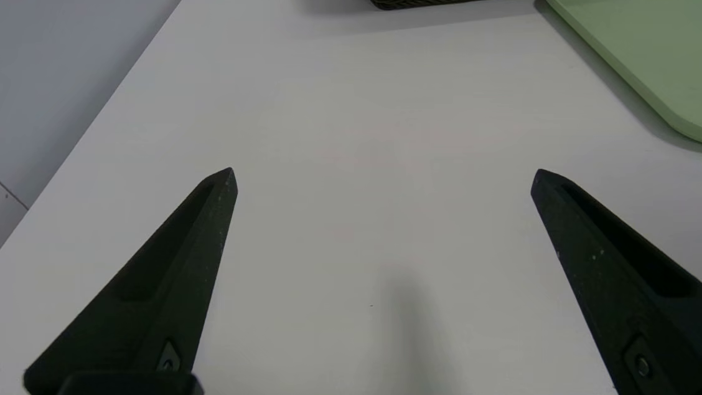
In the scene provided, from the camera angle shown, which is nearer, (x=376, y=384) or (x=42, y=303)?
(x=376, y=384)

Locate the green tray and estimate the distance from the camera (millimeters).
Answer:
[671,45], 314 millimeters

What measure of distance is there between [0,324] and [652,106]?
408 millimetres

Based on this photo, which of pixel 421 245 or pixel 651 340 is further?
pixel 421 245

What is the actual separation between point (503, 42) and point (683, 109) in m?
0.149

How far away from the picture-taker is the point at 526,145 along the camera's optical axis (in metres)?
0.257

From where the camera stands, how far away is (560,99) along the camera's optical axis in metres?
0.286

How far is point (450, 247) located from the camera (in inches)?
8.29

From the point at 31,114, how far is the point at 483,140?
333mm

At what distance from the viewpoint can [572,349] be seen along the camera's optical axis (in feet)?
0.550

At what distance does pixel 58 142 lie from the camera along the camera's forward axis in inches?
12.78

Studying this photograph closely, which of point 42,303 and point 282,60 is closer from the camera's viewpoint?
point 42,303

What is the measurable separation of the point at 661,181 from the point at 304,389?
222mm

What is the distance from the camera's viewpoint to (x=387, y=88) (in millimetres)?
323

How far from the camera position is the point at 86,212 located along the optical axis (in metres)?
0.264

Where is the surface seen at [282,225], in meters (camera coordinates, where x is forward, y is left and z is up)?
(0.235, 0.040, -0.016)

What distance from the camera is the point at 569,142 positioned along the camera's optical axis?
10.01 inches

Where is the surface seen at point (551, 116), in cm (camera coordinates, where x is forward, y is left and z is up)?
(27.4, -13.9, 5.6)
